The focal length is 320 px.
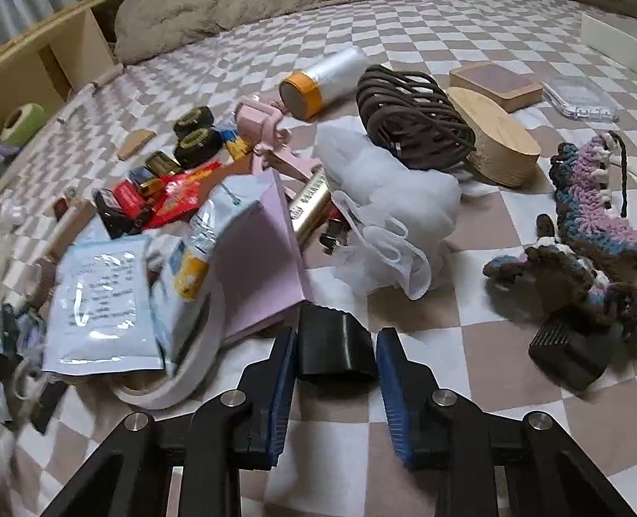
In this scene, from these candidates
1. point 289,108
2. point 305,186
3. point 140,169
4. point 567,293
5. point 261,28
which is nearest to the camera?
point 567,293

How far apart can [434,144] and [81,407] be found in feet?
0.809

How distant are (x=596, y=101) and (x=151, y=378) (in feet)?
1.343

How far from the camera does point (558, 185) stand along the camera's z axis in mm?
143

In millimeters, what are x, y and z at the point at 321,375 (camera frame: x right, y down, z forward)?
(1, 42, 111)

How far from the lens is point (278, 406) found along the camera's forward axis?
80 mm

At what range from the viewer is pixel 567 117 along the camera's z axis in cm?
19.4

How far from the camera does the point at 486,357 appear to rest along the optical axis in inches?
4.40

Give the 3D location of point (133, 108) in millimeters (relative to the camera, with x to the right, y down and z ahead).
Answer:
(-336, -266, 470)

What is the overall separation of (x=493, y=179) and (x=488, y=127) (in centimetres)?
3.0

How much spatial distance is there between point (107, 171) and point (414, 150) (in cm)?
38.9

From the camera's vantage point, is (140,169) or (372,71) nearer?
(372,71)

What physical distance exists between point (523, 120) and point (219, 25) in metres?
0.814

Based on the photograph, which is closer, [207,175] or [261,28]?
[207,175]

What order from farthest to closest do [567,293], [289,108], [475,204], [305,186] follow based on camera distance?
[289,108] > [305,186] > [475,204] > [567,293]

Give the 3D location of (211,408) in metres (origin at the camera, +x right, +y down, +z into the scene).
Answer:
(-0.028, 0.038, 0.074)

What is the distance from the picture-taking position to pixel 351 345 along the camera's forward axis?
0.112 metres

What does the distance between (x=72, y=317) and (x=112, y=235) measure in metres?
0.091

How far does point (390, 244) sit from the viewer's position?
0.366 ft

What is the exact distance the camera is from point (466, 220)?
0.155 m

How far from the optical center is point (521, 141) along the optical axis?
0.151 meters

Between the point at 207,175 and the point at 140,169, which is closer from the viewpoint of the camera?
the point at 207,175

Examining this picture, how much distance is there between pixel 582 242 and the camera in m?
0.117
